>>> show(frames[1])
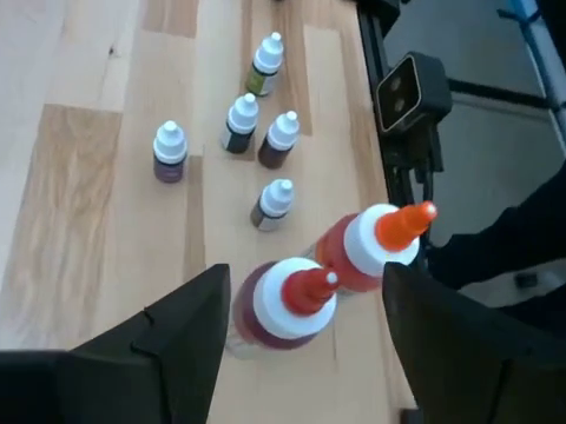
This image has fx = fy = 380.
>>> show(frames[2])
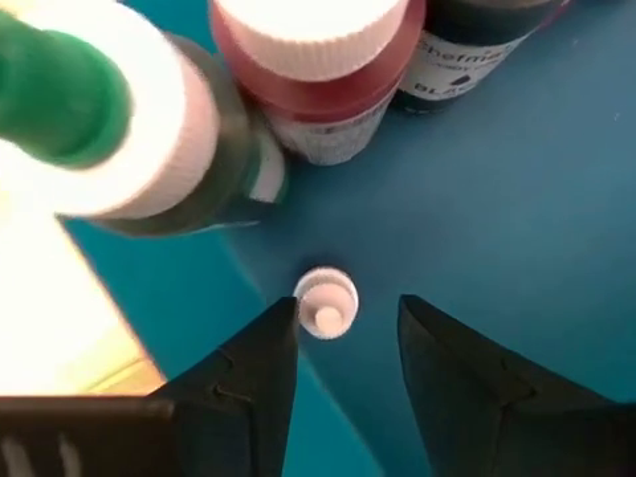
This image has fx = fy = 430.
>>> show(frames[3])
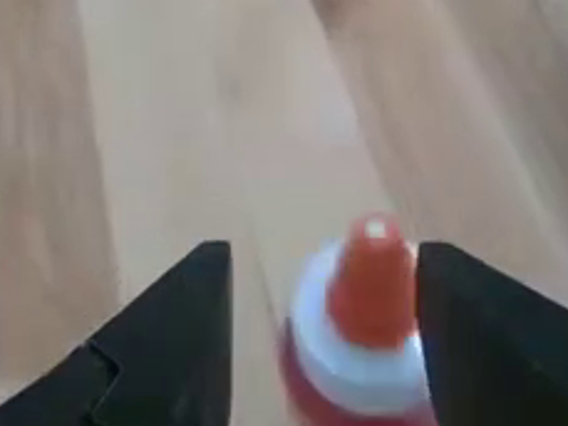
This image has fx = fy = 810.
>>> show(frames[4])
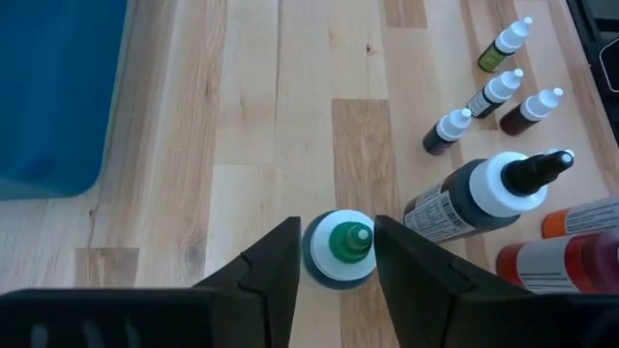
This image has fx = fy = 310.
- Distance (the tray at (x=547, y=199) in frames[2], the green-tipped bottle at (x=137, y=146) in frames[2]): 13.6 cm.
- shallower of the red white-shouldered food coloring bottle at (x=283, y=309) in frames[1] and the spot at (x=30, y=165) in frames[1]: The red white-shouldered food coloring bottle at (x=283, y=309) in frames[1].
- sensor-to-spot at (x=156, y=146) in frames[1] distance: 20.8 cm.
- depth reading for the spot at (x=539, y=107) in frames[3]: 26.7 cm.
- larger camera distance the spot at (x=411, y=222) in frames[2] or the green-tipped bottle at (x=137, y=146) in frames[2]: The spot at (x=411, y=222) in frames[2].
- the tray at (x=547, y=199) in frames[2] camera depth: 14.4 cm.
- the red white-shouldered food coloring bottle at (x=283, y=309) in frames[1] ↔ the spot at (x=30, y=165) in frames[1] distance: 18.1 cm.
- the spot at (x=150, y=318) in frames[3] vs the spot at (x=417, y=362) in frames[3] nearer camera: The spot at (x=150, y=318) in frames[3].
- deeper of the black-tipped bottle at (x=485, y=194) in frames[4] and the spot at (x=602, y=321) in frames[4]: The black-tipped bottle at (x=485, y=194) in frames[4].
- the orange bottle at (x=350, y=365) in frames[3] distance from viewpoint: 12.8 cm.
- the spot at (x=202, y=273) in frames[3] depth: 9.5 cm.
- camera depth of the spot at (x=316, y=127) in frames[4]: 24.1 cm.
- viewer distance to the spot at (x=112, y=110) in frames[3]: 28.1 cm.
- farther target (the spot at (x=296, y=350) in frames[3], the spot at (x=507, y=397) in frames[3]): The spot at (x=296, y=350) in frames[3].
